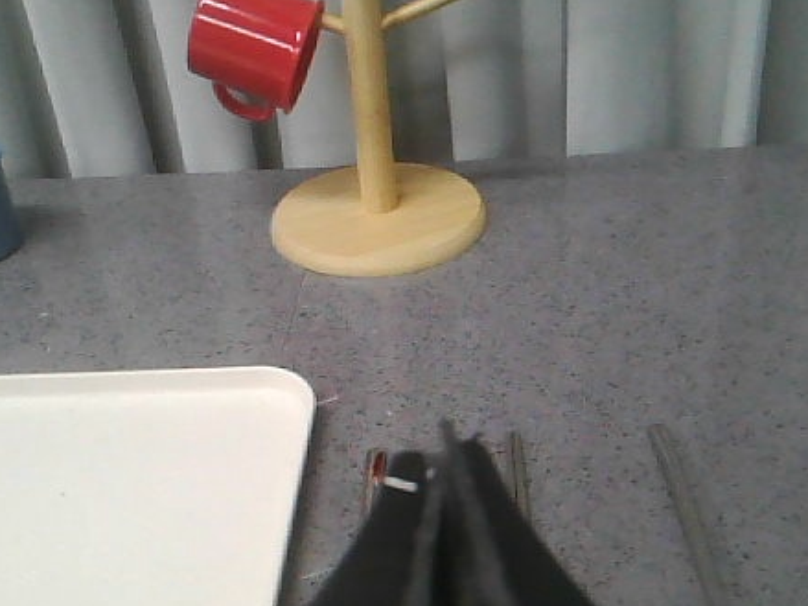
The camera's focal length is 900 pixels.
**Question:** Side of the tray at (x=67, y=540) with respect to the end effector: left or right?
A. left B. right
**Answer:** A

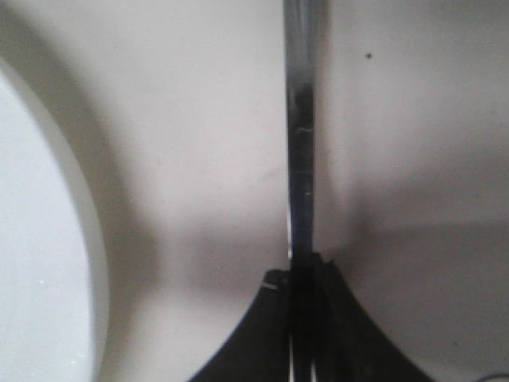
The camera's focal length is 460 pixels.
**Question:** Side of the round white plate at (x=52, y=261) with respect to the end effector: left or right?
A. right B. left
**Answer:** B

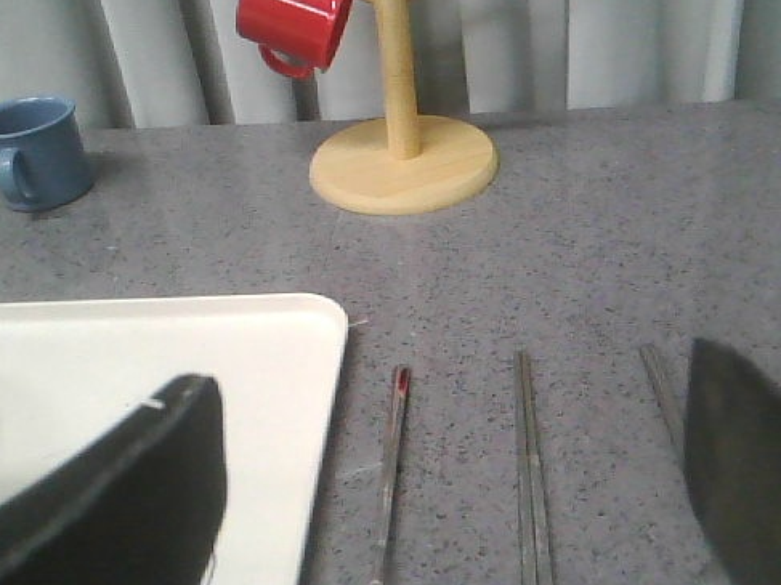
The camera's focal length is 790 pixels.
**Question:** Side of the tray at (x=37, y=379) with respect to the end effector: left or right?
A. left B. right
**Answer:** A

